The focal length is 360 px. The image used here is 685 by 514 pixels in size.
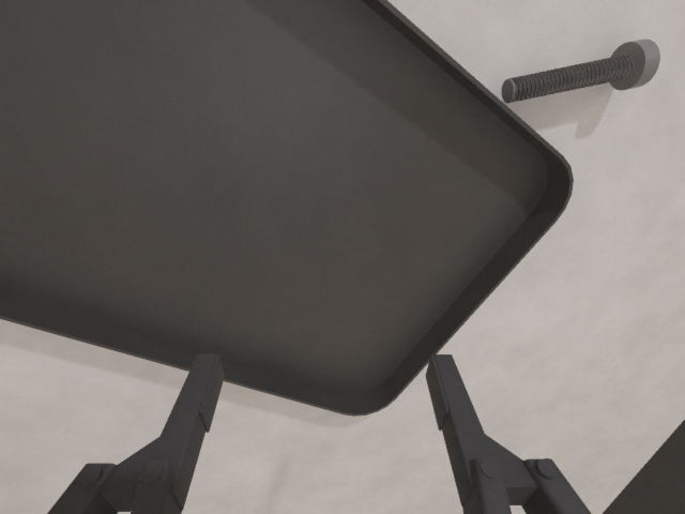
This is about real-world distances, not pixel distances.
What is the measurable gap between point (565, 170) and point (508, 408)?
23.8 centimetres

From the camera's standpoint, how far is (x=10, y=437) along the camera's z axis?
0.251 metres

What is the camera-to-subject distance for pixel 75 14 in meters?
0.146

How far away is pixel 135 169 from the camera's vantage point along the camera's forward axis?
17.8 cm

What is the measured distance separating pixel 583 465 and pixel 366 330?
1.208 ft

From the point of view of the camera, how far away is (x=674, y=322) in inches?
12.64

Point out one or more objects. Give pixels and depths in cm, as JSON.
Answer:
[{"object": "bolt", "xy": [618, 70], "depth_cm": 18.3}, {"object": "tray", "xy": [258, 189], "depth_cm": 19.4}]

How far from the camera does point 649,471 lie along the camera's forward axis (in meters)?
2.036

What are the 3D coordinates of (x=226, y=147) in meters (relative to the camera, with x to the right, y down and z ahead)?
(-0.058, -0.055, 0.181)

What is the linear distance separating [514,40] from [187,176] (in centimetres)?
18.0

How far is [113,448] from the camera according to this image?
0.897 ft

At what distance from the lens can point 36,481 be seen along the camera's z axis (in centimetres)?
27.6

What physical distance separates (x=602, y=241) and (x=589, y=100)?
10.5 centimetres

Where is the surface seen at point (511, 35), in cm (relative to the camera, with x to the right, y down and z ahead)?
(8.5, -11.1, 18.2)

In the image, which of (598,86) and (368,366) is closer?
(598,86)

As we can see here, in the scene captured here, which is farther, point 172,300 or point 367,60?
point 172,300

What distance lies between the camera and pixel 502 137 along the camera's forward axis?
204 mm

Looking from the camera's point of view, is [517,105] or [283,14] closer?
[283,14]
